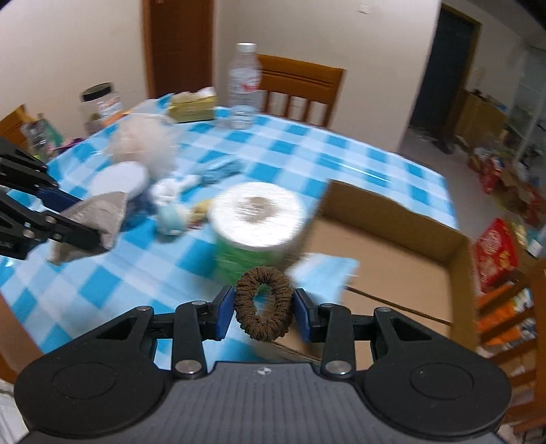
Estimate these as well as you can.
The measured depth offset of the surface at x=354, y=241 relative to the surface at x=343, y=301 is 70 millimeters.
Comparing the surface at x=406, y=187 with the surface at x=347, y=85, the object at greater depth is the surface at x=347, y=85.
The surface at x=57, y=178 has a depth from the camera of 423 millimeters.
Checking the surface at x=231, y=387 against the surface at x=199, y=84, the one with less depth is the surface at x=231, y=387.
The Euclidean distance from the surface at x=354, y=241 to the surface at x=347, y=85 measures 1923 millimeters.
